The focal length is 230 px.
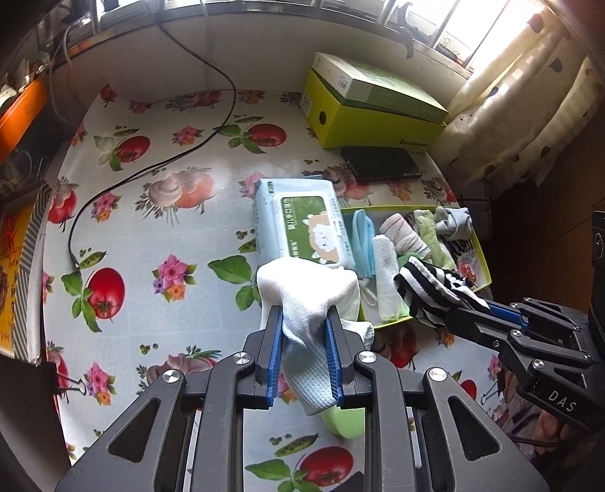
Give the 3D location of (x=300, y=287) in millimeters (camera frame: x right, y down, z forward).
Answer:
(0, 16, 113)

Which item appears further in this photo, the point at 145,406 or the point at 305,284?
the point at 305,284

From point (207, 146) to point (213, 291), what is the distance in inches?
9.44

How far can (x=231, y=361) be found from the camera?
76mm

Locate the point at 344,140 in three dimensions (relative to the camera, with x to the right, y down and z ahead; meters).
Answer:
(0.076, -0.199, 0.370)

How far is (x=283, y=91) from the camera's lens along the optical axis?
42.1 centimetres

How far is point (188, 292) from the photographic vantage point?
0.25 metres

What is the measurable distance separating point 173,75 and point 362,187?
0.43 m

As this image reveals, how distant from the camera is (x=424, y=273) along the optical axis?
4.57 inches

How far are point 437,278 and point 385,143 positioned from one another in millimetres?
374

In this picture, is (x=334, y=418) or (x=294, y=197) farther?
(x=294, y=197)

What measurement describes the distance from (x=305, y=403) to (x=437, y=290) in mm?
94

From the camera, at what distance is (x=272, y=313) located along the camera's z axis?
0.11m

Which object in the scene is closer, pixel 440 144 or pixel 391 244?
pixel 391 244

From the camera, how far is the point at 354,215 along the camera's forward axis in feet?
0.91

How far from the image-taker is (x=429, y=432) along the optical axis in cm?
4.8

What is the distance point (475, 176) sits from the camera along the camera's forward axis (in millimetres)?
446

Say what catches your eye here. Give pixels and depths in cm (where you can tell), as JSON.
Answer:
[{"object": "barred window", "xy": [434, 22]}, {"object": "pale spotted curtain", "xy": [529, 94]}, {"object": "glossy fruit-printed tablecloth", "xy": [159, 235], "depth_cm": 26.1}]
